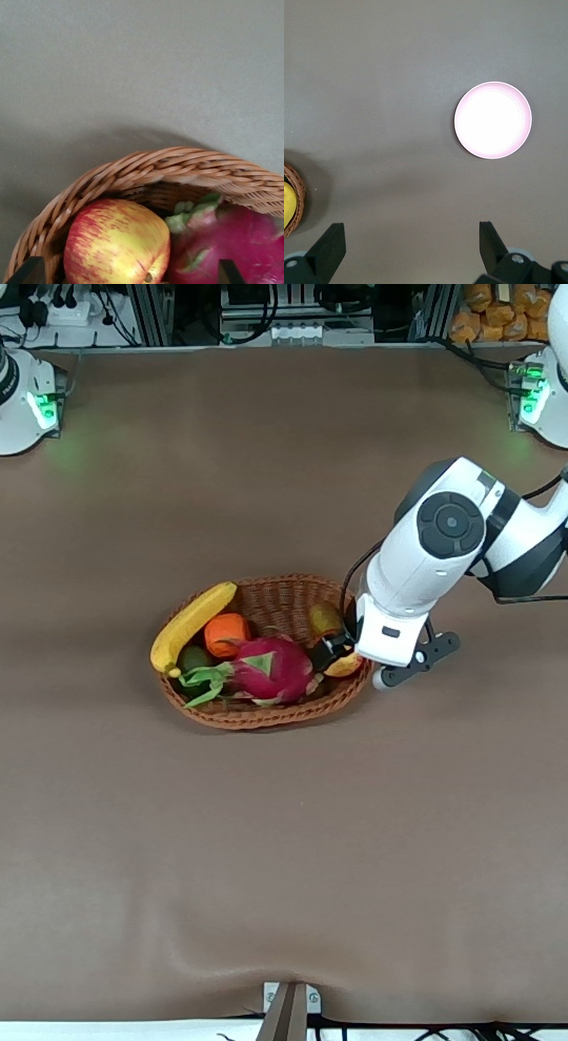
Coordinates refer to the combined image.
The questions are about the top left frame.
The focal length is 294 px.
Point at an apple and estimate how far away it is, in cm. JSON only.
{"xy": [117, 257], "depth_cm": 17.2}
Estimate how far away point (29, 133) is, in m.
0.239
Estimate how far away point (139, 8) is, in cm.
22.9
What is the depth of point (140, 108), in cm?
25.0
